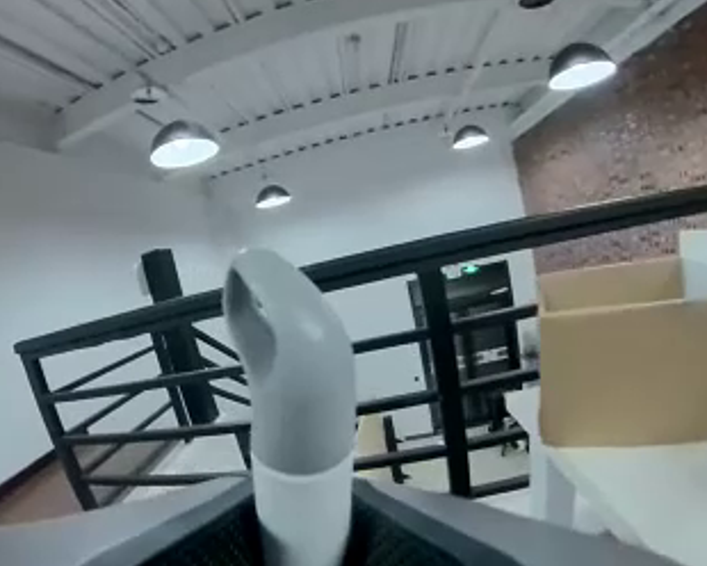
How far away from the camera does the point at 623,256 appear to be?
375.3cm

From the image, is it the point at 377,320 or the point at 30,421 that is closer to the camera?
the point at 30,421

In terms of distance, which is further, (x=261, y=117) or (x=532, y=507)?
(x=261, y=117)

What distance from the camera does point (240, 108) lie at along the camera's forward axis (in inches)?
149.70

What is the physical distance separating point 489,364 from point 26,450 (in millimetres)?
7016

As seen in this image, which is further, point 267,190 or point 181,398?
point 267,190

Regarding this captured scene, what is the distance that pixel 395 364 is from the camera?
20.734 ft

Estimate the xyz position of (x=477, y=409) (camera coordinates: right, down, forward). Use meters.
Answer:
(2.551, 2.514, 6.593)

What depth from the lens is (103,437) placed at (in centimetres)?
96.0

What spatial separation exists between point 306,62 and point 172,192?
2.732 metres

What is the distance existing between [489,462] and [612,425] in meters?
6.031

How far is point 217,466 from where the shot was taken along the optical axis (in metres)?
1.907

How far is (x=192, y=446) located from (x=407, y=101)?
4.367m

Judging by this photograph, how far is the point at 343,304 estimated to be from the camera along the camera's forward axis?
6186 mm

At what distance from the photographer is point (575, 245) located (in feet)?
15.622

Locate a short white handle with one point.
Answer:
(295,416)

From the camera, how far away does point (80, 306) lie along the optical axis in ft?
8.487

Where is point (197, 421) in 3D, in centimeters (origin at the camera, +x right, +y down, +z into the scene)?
(-100.5, 89.5, 199.2)
